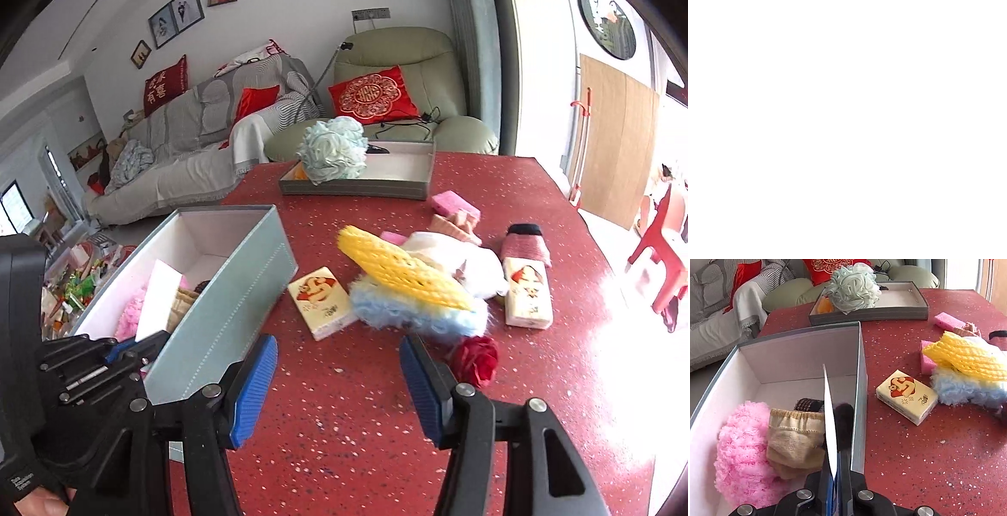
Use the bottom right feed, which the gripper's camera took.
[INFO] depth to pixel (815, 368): 12 inches.
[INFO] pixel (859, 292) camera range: 14 inches.
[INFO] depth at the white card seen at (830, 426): 4 inches.
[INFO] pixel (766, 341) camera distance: 10 inches.
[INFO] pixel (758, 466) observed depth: 6 inches.
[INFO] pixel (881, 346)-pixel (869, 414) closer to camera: Pixel (869, 414).
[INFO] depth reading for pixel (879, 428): 9 inches.
